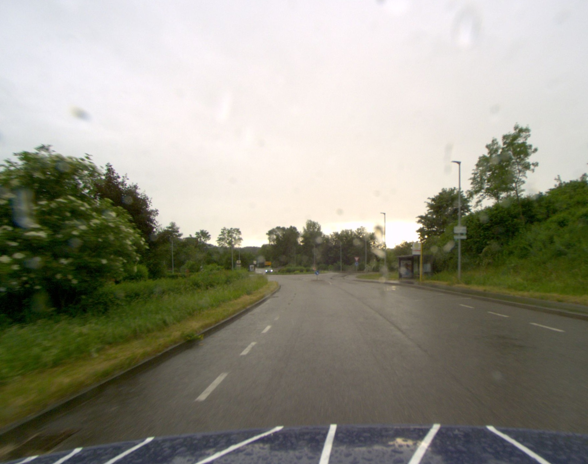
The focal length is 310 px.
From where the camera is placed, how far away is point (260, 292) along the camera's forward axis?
65.7 feet

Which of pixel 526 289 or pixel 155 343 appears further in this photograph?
pixel 526 289

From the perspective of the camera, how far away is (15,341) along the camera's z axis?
607 centimetres

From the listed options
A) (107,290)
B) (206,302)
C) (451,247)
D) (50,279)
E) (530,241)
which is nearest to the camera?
(50,279)

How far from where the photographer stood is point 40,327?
7.45 meters

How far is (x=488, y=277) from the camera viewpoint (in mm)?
16489

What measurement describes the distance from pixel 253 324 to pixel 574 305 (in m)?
10.4

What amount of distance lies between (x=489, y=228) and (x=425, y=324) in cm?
1597

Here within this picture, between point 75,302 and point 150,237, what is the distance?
1261cm

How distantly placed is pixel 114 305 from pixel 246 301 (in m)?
5.96

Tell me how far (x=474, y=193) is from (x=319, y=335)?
25.0 m

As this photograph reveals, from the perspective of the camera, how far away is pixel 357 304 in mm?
12893

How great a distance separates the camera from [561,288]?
10462 millimetres

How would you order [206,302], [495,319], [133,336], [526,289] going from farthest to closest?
[526,289] > [206,302] > [495,319] > [133,336]

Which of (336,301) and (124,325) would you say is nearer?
(124,325)

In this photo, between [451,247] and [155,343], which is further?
[451,247]

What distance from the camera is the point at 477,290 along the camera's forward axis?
14652 millimetres

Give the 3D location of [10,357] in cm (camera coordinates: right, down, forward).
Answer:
(-438, 201, 525)

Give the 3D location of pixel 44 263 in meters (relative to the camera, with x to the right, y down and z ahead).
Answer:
(-5.40, 0.77, 7.54)

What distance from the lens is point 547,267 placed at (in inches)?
525

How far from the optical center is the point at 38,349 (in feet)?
18.0

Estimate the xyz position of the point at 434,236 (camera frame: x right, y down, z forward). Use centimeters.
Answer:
(1544, 44, 3169)

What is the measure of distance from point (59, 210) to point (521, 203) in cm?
2433
